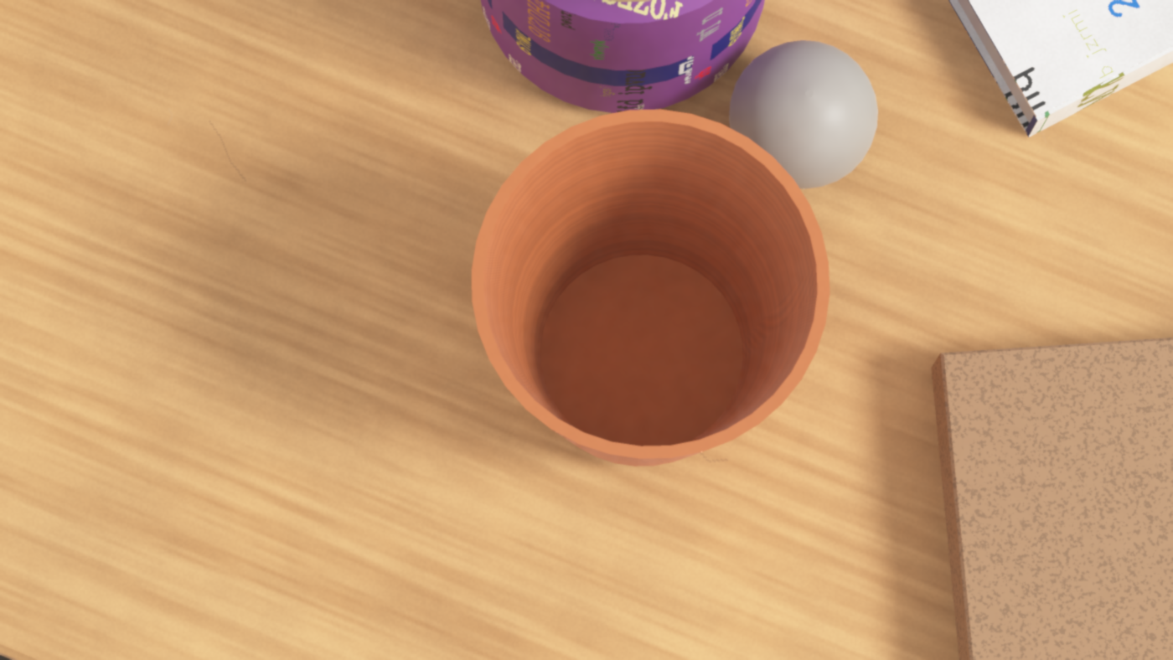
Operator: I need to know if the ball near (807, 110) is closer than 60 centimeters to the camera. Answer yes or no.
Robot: no
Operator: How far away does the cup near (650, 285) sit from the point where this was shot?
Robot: 79.6 centimeters
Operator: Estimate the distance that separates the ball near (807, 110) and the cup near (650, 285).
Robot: 6.6 centimeters
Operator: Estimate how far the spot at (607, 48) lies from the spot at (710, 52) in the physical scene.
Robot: 3.6 centimeters
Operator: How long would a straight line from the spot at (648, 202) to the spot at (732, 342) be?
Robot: 5.2 centimeters
